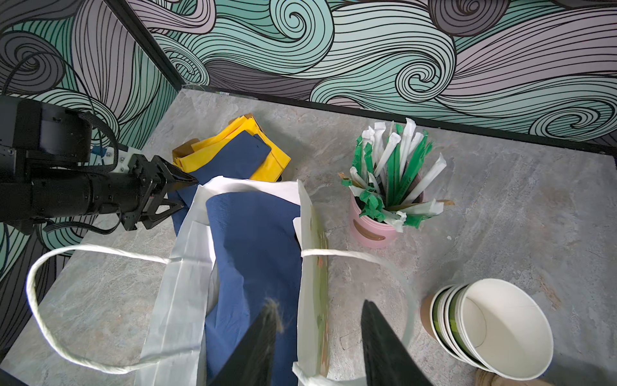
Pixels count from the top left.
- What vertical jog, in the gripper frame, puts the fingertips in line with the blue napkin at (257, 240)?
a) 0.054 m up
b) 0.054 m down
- b
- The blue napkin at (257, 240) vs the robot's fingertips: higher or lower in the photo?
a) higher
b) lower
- a
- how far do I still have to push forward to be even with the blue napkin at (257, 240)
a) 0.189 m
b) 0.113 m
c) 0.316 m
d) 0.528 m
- b
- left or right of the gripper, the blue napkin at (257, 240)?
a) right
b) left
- b
